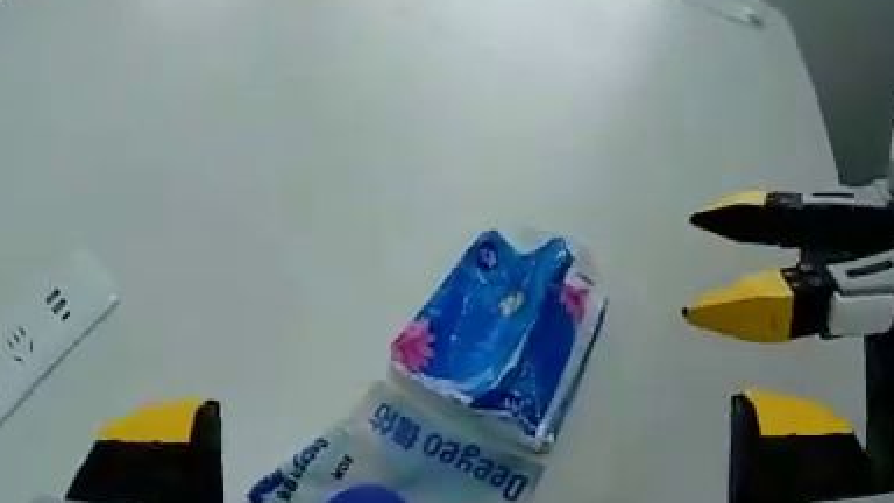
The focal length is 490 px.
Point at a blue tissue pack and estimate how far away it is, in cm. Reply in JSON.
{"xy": [499, 343], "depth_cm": 28.0}
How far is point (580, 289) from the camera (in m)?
0.34
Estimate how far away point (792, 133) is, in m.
0.65
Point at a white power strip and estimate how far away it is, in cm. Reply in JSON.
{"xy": [71, 299], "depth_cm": 23.4}
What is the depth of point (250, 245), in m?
0.31
